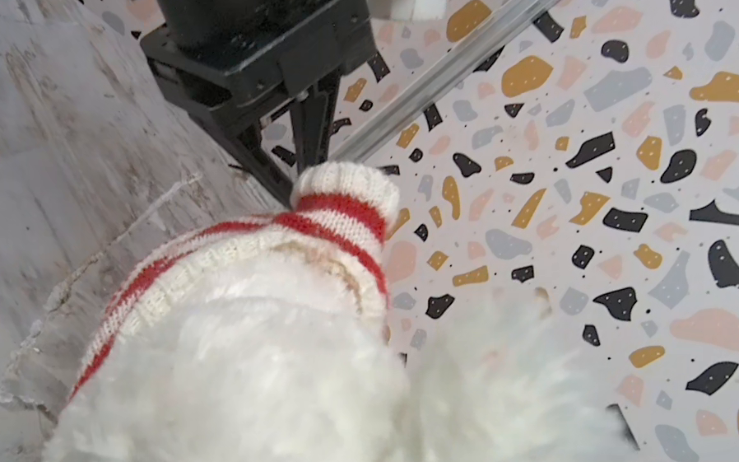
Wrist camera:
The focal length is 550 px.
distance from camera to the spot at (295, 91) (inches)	8.6
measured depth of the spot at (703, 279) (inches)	27.4
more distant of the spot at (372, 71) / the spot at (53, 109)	spot at (372, 71)
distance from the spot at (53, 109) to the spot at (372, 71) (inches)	21.5
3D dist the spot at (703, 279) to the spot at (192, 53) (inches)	25.8
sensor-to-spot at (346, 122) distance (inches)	36.4
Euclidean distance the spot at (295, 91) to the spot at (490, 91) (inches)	28.3
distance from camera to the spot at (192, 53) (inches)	8.8
